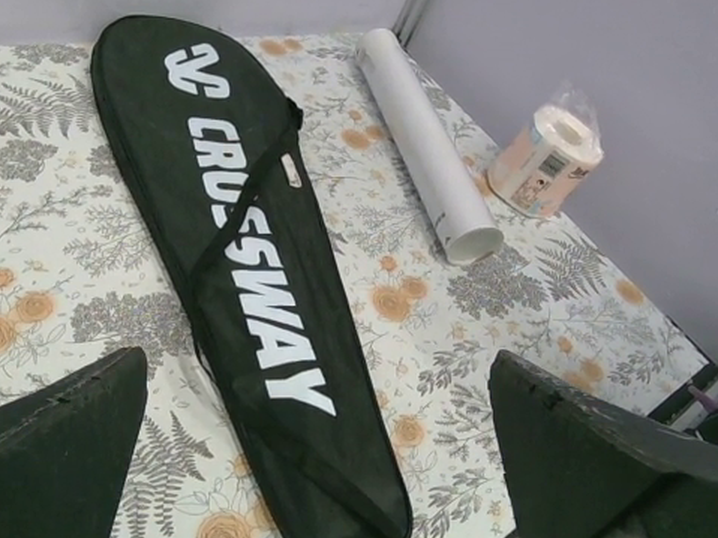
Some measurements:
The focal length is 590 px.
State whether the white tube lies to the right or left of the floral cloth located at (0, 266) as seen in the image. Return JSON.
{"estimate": "right"}

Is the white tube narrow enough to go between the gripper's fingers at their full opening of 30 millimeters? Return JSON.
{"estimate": false}

